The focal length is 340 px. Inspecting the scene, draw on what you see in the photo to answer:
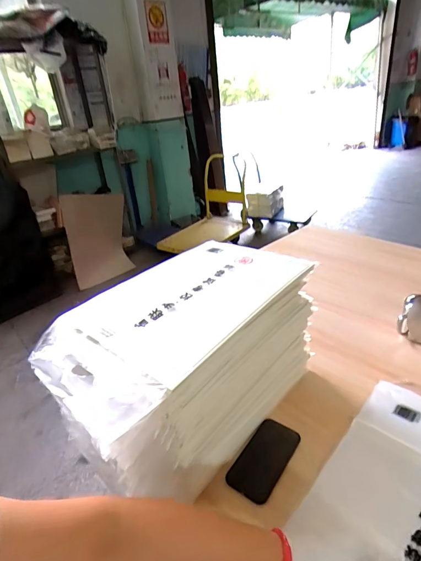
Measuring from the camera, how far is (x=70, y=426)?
644 mm

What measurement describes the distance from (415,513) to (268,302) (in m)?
0.385

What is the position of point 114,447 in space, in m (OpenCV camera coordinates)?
(-0.112, 0.195, 0.399)

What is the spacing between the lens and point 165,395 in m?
0.415

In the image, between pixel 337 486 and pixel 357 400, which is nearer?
pixel 337 486

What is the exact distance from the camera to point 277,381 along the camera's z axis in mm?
688

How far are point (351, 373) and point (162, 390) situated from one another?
53.2 cm

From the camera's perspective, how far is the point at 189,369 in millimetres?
434

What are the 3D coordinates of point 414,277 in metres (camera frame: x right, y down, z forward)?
(0.640, -0.010, 1.073)

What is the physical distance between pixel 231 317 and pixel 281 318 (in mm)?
162

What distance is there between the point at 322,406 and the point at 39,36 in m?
2.741

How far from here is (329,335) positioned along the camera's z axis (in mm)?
889

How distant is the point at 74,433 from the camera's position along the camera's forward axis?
0.645 meters

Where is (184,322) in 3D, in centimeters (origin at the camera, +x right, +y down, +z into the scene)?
(-4.0, 6.5, 52.7)

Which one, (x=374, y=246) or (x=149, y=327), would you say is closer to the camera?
(x=149, y=327)

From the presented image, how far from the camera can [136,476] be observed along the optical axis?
454 mm

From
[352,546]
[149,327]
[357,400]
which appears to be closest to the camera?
[352,546]

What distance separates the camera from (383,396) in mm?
703

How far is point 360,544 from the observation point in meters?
0.392

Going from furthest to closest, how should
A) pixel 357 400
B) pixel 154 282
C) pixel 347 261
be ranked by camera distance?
1. pixel 347 261
2. pixel 357 400
3. pixel 154 282

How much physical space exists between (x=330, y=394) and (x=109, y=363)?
19.22 inches

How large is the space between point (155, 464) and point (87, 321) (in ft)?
0.782

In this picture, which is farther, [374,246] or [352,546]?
[374,246]
